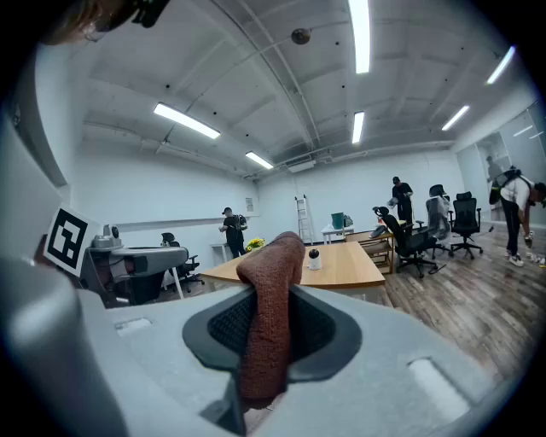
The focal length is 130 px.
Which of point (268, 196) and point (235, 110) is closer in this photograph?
point (235, 110)

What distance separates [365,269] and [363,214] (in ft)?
13.238

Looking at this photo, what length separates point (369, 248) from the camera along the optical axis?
1.662 metres

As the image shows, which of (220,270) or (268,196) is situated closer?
(220,270)

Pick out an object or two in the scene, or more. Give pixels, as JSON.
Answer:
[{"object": "brown-red cloth", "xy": [274, 316]}]

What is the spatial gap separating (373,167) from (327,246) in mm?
4154

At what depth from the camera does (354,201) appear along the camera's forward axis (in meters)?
3.851

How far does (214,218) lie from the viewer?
348.3cm

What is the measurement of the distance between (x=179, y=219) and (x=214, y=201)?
1171 millimetres

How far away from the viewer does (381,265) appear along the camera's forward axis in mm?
1617

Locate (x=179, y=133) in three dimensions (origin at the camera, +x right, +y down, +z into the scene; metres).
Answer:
(-2.070, -1.882, 2.123)

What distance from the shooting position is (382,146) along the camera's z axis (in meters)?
3.032

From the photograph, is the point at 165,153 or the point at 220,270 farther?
the point at 165,153

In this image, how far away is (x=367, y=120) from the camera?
9.308 feet

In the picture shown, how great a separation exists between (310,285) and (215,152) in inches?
153.54

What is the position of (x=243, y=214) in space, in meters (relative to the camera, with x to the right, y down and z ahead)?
(-1.104, -0.179, 4.529)

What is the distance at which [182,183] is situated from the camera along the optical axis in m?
2.696

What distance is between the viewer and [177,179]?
101.77 inches
